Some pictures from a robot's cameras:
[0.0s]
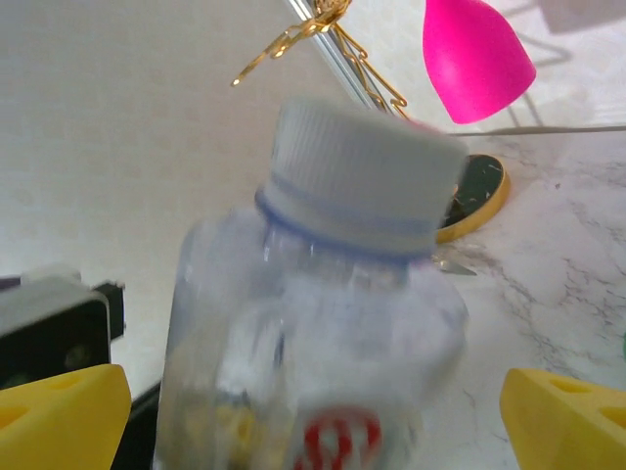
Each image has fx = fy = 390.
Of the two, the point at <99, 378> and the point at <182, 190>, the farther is the point at <182, 190>.
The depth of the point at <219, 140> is 65.7 cm.
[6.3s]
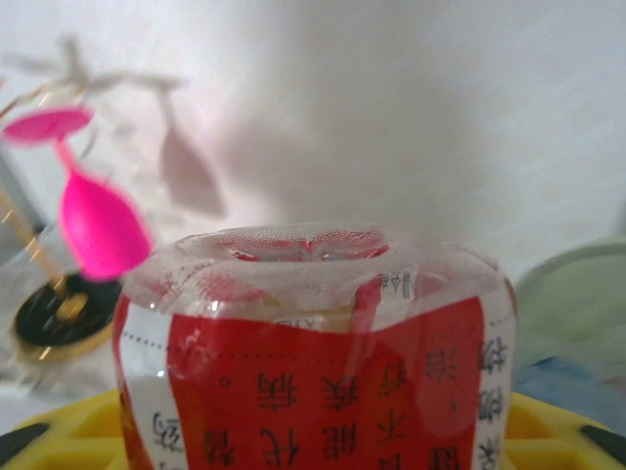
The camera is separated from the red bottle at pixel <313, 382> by 5.5 cm.
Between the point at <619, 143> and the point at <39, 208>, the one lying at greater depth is the point at <39, 208>.
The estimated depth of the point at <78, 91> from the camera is 48.1 cm.
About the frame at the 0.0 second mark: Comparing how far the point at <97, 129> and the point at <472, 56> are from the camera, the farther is the point at <97, 129>.
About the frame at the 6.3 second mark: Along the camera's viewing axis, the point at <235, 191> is 48.7 cm out.
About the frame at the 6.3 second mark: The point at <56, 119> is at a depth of 35.3 cm.
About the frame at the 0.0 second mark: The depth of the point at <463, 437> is 31.5 cm.
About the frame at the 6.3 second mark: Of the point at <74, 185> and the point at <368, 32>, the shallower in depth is the point at <368, 32>.
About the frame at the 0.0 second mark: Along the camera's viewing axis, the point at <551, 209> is 41.8 cm out.
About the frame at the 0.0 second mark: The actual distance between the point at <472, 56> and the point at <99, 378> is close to 35.4 cm.
